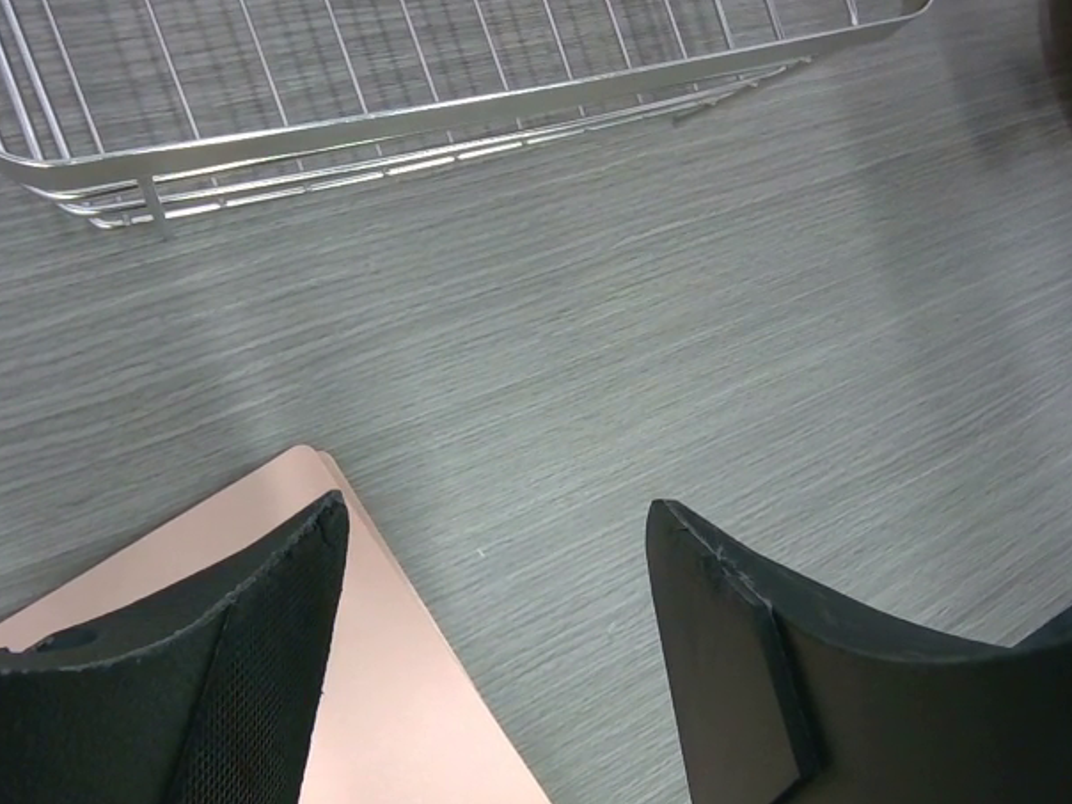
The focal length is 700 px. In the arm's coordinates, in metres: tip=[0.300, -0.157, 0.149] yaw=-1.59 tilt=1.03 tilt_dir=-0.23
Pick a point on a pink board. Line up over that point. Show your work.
Pink board: at (412, 765)
Going straight down, the gripper lands at: (392, 507)
Gap right in the picture ≈ 0.008 m
Gap up in the picture ≈ -0.096 m
Picture right, in the arm's axes = (cos(yaw), sin(yaw)) = (cos(-1.59), sin(-1.59)) = (-0.019, -1.000)
Picture up, in the arm's axes = (-sin(yaw), cos(yaw)) = (1.000, -0.019)
Move = gap right × picture right + gap up × picture up = 0.008 × (-0.019, -1.000) + (-0.096) × (1.000, -0.019) = (-0.096, -0.006) m
Target = tip + move = (0.300, -0.157) + (-0.096, -0.006) = (0.204, -0.163) m
Length of the move = √((-0.096)² + (-0.006)²) = 0.096 m
Lined up to begin with (within 0.02 m)? 0.096 ≥ 0.02, so no
